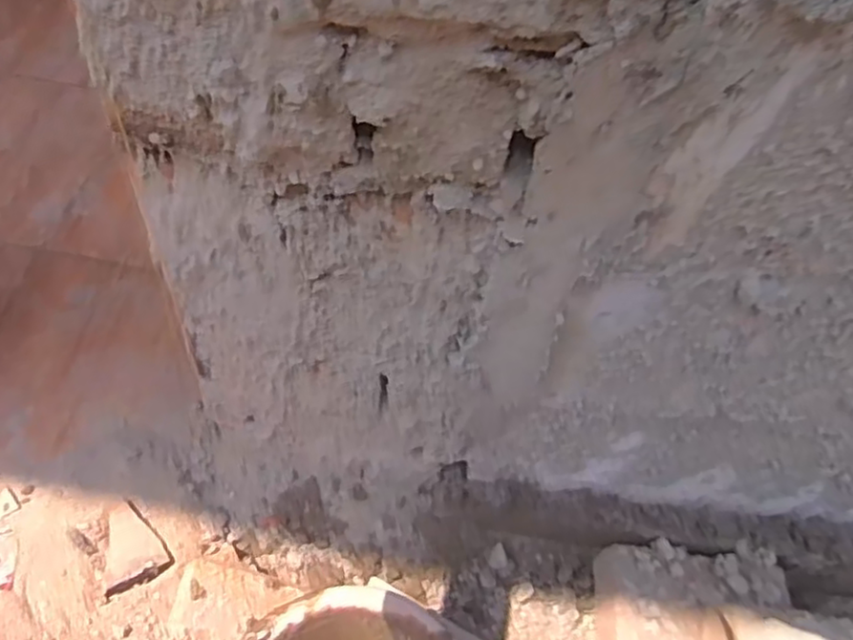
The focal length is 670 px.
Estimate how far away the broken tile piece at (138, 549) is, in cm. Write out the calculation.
Edges: (124, 502), (124, 591)
Actual size ≈ 10.8 cm
Size in pixels = 591 - 502 = 89 px
Depth = focal length * actual size / size in pixels = 670 * 10.8 / 89 = 81.3 cm
